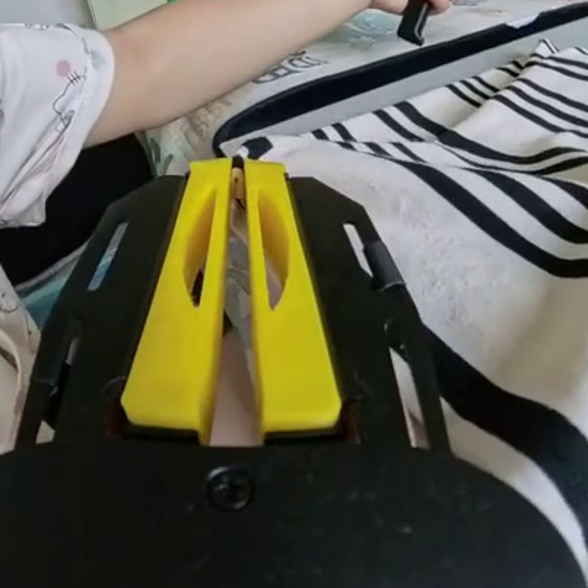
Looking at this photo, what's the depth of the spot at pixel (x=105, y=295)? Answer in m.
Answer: About 0.077 metres from the camera.
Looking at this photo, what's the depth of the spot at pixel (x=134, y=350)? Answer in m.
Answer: About 0.071 metres from the camera.
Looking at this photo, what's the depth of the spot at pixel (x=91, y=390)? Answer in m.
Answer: About 0.065 metres from the camera.
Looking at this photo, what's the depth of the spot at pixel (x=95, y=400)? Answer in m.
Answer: About 0.064 metres from the camera.
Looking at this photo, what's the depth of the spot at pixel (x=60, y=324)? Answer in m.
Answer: About 0.072 metres from the camera.
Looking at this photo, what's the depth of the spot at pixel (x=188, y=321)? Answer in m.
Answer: About 0.077 metres from the camera.
